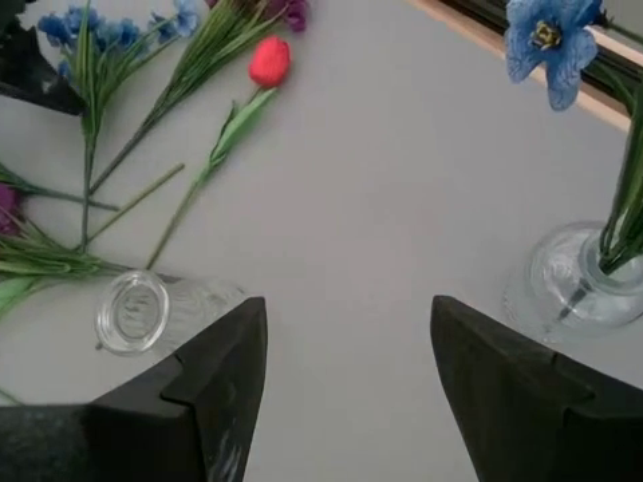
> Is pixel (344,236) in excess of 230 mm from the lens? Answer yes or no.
Yes
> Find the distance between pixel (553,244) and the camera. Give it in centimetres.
24.6 cm
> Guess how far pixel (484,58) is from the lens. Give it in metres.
0.388 m
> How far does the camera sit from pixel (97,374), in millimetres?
382 mm
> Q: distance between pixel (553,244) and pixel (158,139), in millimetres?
370 mm
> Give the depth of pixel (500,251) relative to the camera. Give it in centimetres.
33.8 cm
